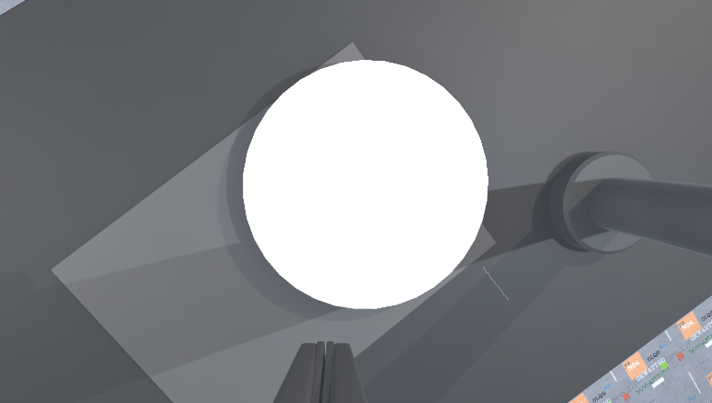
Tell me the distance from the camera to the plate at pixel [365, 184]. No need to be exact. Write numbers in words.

thirty-five centimetres

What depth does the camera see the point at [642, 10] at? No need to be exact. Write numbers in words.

thirty-nine centimetres

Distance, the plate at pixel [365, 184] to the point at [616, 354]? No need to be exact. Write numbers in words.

twenty-nine centimetres

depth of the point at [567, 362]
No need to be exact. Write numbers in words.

forty-one centimetres

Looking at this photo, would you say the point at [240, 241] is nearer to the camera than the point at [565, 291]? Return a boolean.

true

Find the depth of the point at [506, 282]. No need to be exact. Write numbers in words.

thirty-nine centimetres

